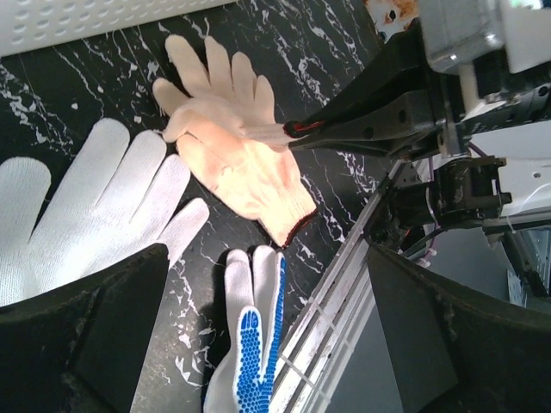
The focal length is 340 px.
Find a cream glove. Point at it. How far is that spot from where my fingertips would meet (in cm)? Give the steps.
Where the fingertips would meet: pixel (267, 251), depth ≈ 14.9 cm
Cream glove: pixel (253, 178), depth ≈ 34.3 cm
Ahead = object depth - fingertip depth = 34.3 - 14.9 = 19.4 cm
Right of the fingertips ≈ -1.5 cm
Down from the fingertips ≈ -5.0 cm
Straight-line distance = √(ahead² + right² + down²) = √(19.4² + (-1.5)² + (-5.0)²) = 20.1 cm
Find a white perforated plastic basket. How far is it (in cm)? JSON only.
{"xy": [33, 25], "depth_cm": 21.8}
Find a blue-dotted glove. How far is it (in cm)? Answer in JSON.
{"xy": [242, 382], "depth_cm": 27.7}
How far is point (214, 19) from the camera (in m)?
0.37
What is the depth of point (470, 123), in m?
0.20
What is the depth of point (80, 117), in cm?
26.3
